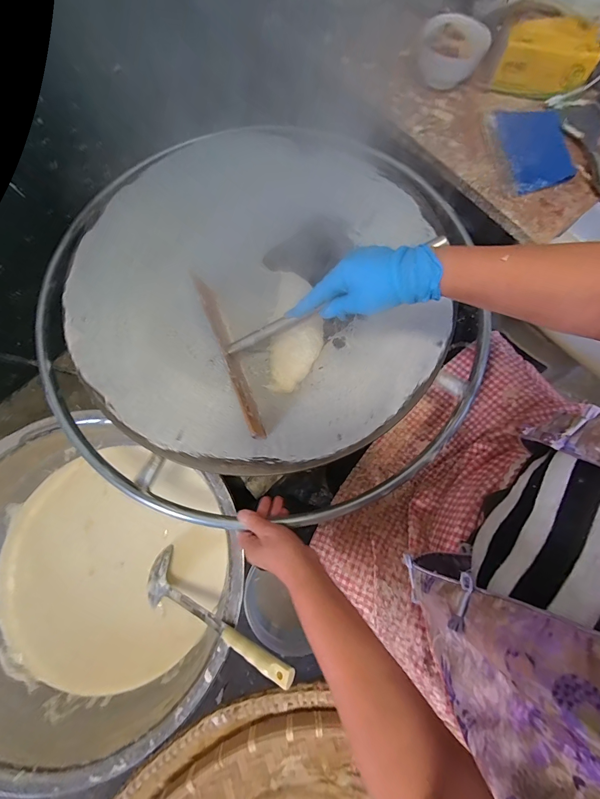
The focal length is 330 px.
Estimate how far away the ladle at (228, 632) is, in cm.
54.6
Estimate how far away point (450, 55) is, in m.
0.589
